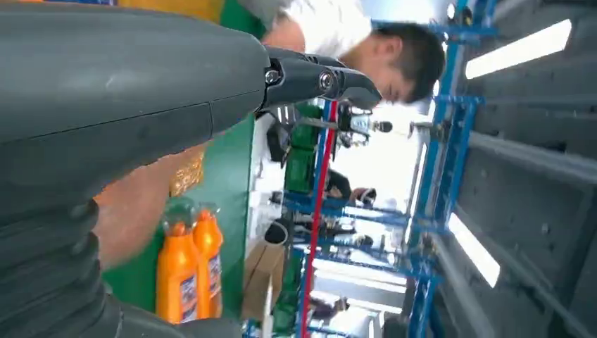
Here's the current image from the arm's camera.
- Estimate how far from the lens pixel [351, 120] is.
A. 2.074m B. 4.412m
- B
